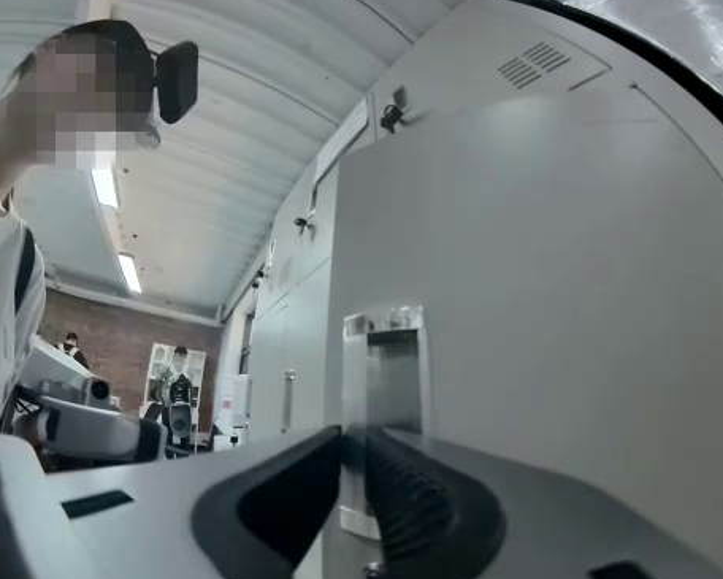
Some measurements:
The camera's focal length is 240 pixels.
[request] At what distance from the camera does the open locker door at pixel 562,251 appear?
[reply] 9.8 centimetres from the camera.
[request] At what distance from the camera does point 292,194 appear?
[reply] 76.4 centimetres from the camera.
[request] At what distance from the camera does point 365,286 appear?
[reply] 12.9 centimetres from the camera.
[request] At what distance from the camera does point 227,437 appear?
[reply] 134.0 centimetres from the camera.
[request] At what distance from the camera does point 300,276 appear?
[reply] 47.1 centimetres from the camera.
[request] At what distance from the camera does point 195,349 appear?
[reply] 375.3 centimetres from the camera.
